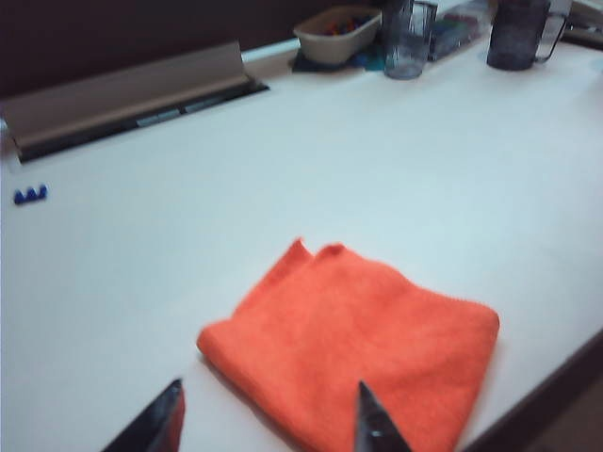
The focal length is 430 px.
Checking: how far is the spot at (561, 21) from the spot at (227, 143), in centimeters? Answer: 62.2 centimeters or so.
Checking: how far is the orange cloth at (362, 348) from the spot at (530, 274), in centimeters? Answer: 17.0 centimeters or so.
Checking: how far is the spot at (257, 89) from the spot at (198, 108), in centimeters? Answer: 10.2 centimeters or so.
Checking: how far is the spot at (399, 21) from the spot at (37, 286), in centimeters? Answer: 57.5 centimeters or so.
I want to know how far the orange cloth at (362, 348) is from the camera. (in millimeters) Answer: Approximately 299 millimeters.
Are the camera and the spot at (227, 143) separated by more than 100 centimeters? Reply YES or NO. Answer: NO
